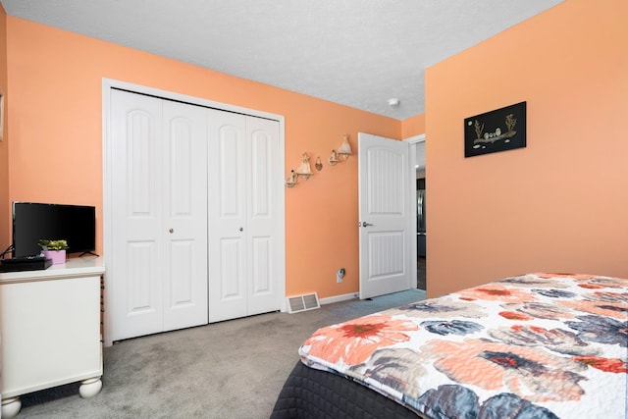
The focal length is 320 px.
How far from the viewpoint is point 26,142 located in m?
2.21

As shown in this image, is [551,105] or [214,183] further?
[214,183]

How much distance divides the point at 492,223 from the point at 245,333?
7.23 ft

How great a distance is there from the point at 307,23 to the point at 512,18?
1.43 m

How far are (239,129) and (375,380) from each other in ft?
9.29

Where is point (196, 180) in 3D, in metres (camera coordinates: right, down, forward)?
(-1.07, -0.27, 2.89)

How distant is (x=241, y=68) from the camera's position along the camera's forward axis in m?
2.91

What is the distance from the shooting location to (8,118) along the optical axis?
2154mm

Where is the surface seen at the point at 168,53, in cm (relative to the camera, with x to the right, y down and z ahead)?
(-122, -131, 266)

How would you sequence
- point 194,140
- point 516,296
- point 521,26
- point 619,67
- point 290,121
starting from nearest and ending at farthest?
point 516,296
point 619,67
point 521,26
point 194,140
point 290,121

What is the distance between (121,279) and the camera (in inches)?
101

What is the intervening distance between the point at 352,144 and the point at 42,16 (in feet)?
9.82

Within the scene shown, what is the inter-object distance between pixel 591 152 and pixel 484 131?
70cm

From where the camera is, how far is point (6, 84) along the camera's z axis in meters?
2.14

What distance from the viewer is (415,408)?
0.65m

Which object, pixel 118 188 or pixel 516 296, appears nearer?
pixel 516 296

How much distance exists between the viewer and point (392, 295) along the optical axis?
159 inches

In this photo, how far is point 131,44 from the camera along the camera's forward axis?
253cm

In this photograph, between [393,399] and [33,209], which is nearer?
[393,399]

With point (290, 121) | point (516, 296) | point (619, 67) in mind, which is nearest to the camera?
point (516, 296)

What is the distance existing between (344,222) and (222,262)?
155 centimetres

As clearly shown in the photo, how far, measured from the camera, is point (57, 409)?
1646mm

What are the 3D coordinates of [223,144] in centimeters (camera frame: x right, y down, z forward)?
(-87, -62, 305)
